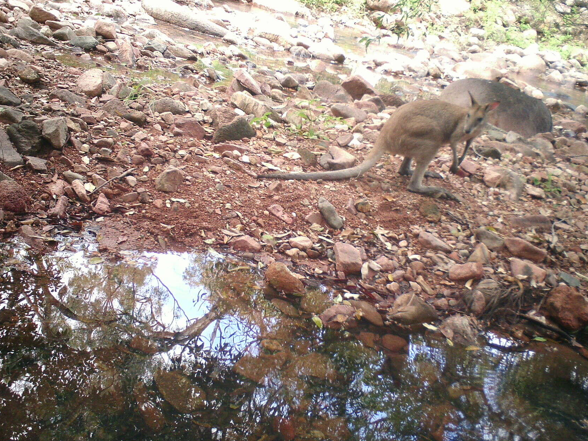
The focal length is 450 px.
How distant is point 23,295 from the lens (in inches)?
81.8

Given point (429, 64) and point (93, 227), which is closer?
point (93, 227)

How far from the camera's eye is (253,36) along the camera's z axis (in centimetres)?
926

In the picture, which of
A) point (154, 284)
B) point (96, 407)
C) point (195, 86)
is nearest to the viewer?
point (96, 407)

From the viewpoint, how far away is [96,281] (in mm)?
2313

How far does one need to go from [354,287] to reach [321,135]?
2.33m

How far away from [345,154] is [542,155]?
1917mm

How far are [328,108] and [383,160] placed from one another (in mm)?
1584

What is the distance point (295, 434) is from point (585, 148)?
438cm

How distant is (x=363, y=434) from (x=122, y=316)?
1.19 meters

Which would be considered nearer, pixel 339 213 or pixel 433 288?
pixel 433 288

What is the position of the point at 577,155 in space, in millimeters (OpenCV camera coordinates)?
(2735, -624, 4306)

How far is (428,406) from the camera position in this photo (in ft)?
6.21

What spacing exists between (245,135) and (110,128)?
3.88ft

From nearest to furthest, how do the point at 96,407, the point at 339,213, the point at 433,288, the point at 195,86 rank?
the point at 96,407
the point at 433,288
the point at 339,213
the point at 195,86

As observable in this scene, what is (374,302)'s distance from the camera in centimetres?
263

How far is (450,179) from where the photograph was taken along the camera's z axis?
416 cm

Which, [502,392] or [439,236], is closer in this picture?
[502,392]

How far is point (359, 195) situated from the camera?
12.0 feet

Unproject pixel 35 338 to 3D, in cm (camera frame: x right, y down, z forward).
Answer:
(-106, 49, 184)

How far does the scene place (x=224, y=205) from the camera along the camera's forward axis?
3.12 metres

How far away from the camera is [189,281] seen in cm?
247

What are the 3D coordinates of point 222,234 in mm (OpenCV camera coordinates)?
(-462, 89, 2885)
